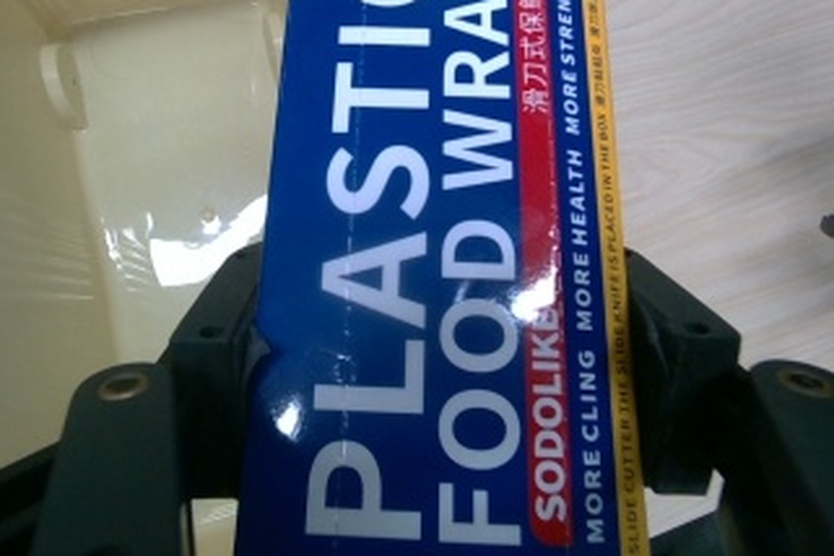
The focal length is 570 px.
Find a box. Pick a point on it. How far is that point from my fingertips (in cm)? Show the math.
Where the fingertips would meet: at (422, 281), depth: about 11.4 cm
Box: at (445, 435), depth: about 7.7 cm
Forward = object depth - fingertip depth = 7.7 - 11.4 = -3.7 cm
Right of the fingertips: about 0.0 cm
Down from the fingertips: about 1.9 cm
Distance = sqrt(forward^2 + right^2 + down^2) = sqrt((-3.7)^2 + 0.0^2 + 1.9^2) = 4.2 cm
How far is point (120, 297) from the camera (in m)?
0.34
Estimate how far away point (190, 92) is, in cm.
36.3
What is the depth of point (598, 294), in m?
0.08
